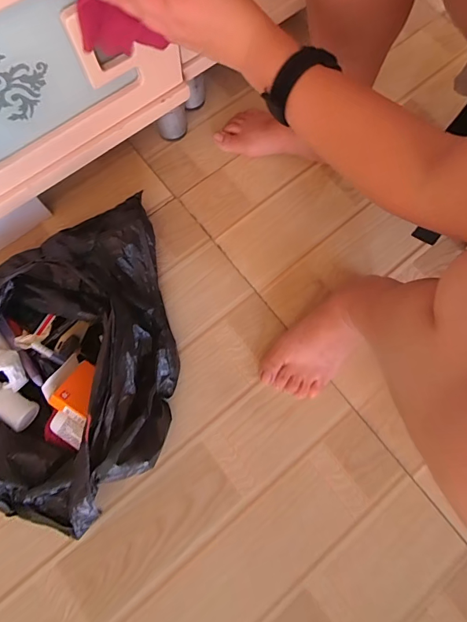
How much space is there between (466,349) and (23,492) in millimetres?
459

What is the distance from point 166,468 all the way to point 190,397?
0.087 m

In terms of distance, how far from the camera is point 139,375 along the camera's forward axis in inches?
18.78

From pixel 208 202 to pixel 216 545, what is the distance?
0.451 metres

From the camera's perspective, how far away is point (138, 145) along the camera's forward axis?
59.8 cm

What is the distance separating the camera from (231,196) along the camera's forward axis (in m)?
0.595

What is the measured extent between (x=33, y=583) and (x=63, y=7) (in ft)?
1.974

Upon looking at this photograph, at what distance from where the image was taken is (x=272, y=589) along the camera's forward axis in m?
0.495

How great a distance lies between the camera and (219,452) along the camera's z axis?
0.523 metres

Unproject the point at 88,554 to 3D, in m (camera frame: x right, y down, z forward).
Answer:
(-0.166, 0.274, 0.487)

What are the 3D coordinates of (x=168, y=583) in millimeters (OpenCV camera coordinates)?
(-74, 302, 482)

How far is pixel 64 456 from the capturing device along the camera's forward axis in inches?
19.08

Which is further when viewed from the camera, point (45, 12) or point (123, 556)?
point (123, 556)

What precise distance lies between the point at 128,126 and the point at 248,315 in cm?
30.5

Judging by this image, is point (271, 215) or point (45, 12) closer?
point (45, 12)

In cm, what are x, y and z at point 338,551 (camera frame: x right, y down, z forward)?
(12.4, 28.0, 50.5)

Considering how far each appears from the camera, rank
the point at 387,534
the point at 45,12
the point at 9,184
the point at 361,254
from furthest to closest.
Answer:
the point at 361,254
the point at 387,534
the point at 9,184
the point at 45,12

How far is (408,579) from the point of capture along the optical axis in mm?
499

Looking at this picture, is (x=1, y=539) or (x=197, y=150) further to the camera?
(x=197, y=150)

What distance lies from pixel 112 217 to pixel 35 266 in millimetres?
115

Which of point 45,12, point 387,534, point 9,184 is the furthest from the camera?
point 387,534

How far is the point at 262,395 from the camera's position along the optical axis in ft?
1.783

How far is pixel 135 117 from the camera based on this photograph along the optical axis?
50.1cm
